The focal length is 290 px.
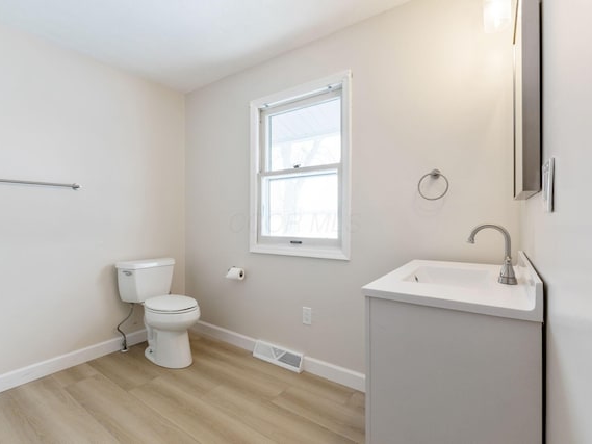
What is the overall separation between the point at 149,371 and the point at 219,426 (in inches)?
32.5

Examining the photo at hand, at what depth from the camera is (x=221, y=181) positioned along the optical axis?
8.41 feet

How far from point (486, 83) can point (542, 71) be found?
713 mm

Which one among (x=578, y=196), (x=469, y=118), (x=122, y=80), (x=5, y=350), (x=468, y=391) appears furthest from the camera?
(x=122, y=80)

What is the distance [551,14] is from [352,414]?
1.83 meters

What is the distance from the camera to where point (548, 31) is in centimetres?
80

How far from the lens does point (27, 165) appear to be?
192 centimetres

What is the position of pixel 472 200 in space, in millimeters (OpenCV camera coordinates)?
(919, -114, 1530)

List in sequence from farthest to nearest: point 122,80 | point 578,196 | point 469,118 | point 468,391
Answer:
point 122,80 > point 469,118 > point 468,391 > point 578,196

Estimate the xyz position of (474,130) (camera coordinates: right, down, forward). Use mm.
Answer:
(921, -471, 1515)

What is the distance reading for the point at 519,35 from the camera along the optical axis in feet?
3.39

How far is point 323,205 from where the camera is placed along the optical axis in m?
2.09

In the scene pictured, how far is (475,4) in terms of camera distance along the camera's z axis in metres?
1.52

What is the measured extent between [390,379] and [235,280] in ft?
5.47

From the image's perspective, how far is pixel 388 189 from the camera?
176cm

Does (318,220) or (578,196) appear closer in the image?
(578,196)

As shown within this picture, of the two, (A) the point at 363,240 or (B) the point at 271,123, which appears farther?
(B) the point at 271,123

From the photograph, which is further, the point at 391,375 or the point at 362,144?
the point at 362,144

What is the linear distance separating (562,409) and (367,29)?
2.00 m

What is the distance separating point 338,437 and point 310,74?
7.18ft

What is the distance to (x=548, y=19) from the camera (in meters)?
0.80

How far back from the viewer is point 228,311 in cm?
252

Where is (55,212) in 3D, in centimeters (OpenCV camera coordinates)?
(-169, -7, 205)
